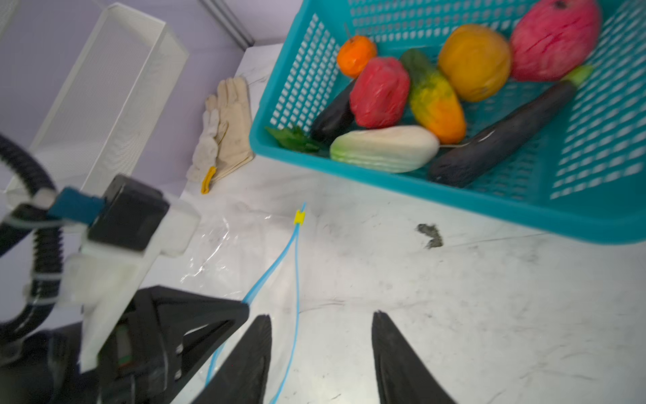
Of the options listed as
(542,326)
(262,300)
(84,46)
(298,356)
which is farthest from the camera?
(84,46)

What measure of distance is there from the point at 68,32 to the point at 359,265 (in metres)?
0.563

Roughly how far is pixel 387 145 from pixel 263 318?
22.5cm

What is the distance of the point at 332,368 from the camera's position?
27.1 centimetres

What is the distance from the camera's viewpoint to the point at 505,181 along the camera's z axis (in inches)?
9.41

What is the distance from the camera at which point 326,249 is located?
31.7 centimetres

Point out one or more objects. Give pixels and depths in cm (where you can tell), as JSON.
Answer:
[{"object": "teal basket", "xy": [455, 196], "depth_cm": 16.6}, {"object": "yellow slider", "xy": [298, 216]}]

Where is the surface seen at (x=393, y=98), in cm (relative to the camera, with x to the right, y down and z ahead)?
(8.9, -10.7, 27.0)

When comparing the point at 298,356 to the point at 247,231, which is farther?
the point at 247,231

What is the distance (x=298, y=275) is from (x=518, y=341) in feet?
0.799

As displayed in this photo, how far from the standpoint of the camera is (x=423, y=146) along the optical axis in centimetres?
24.8

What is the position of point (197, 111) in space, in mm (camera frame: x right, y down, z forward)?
(-301, -193, 562)

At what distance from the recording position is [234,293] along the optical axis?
0.374 metres

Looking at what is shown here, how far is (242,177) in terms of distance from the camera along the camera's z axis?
1.463ft

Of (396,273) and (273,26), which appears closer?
(396,273)

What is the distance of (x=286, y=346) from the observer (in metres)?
0.306

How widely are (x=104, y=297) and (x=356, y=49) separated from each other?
0.369m

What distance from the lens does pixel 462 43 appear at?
23.8cm
